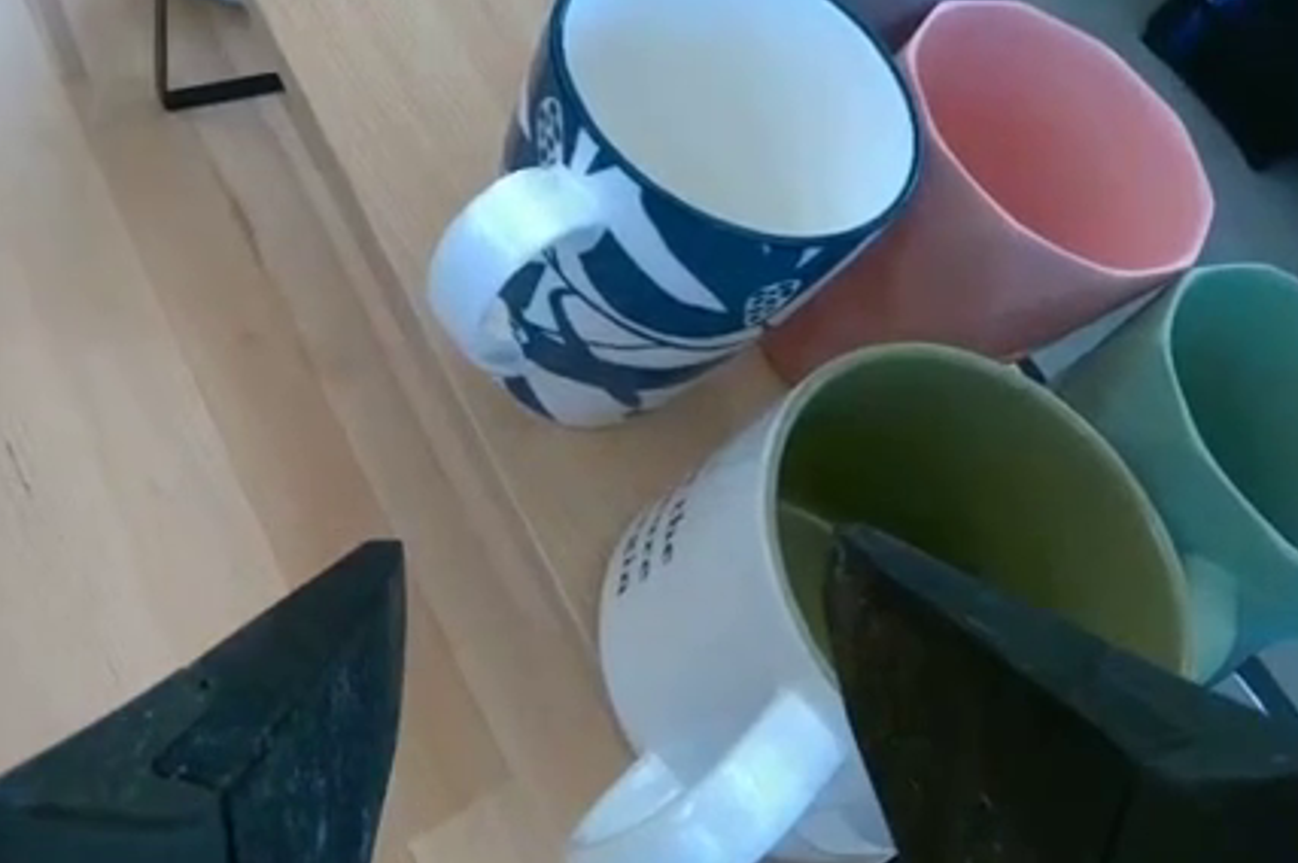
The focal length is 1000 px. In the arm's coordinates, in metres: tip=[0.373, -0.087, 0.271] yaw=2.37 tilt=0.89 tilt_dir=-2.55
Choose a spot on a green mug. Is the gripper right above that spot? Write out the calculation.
Green mug: at (1278, 423)
Spot straight below the gripper: (347, 856)
Offset right in the picture ≈ 0.203 m
Offset up in the picture ≈ 0.085 m
Picture right, in the arm's axes = (cos(yaw), sin(yaw)) = (cos(2.37), sin(2.37)) = (-0.717, 0.697)
Picture up, in the arm's axes = (-sin(yaw), cos(yaw)) = (-0.697, -0.717)
Move = offset right × picture right + offset up × picture up = 0.203 × (-0.717, 0.697) + 0.085 × (-0.697, -0.717) = (-0.205, 0.081) m
New position = tip + move = (0.373, -0.087) + (-0.205, 0.081) = (0.168, -0.006) m
Length of the move = √((-0.205)² + 0.081²) = 0.220 m
Lined up (within 0.02 m)? 0.220 ≥ 0.02, so no
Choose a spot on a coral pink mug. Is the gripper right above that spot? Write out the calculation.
Coral pink mug: at (1114, 211)
Spot straight below the gripper: (347, 856)
Offset right in the picture ≈ 0.161 m
Offset up in the picture ≈ 0.136 m
Picture right, in the arm's axes = (cos(yaw), sin(yaw)) = (cos(2.37), sin(2.37)) = (-0.717, 0.697)
Picture up, in the arm's axes = (-sin(yaw), cos(yaw)) = (-0.697, -0.717)
Move = offset right × picture right + offset up × picture up = 0.161 × (-0.717, 0.697) + 0.136 × (-0.697, -0.717) = (-0.210, 0.015) m
New position = tip + move = (0.373, -0.087) + (-0.210, 0.015) = (0.163, -0.072) m
Length of the move = √((-0.210)² + 0.015²) = 0.211 m
Lined up (within 0.02 m)? 0.211 ≥ 0.02, so no
